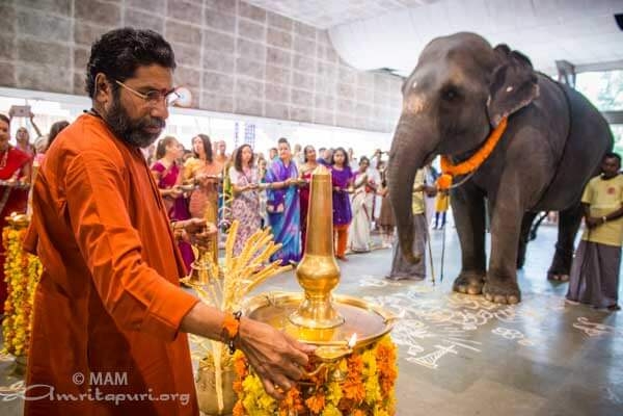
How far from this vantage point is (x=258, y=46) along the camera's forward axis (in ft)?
38.3

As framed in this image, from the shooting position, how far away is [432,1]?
35.1 feet

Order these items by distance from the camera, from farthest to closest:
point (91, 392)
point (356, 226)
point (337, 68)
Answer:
point (337, 68), point (356, 226), point (91, 392)

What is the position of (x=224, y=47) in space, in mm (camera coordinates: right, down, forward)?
(-2081, -3851, 11008)

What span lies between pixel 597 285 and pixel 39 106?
925cm

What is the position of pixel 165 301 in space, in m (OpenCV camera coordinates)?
(-0.30, 0.19, 0.96)

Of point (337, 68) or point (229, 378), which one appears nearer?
point (229, 378)

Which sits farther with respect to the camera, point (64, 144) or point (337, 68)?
point (337, 68)

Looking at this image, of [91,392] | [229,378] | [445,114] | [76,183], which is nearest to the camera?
[76,183]

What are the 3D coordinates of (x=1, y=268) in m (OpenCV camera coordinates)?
(-2.64, 0.52, 3.91)

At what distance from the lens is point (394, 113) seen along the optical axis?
16.5 meters

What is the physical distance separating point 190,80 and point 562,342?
9.14 metres

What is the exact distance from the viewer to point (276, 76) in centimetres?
1221

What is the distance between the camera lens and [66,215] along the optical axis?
120 cm

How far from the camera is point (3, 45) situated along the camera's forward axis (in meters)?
8.11

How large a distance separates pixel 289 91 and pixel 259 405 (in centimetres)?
1191

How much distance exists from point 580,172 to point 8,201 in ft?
19.2

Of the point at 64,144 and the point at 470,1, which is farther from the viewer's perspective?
the point at 470,1

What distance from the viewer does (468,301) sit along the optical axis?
15.5 feet

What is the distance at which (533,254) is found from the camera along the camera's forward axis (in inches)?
310

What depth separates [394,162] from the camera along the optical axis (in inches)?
161

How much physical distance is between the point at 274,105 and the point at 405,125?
8.51 m

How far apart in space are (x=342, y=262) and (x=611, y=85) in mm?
10876
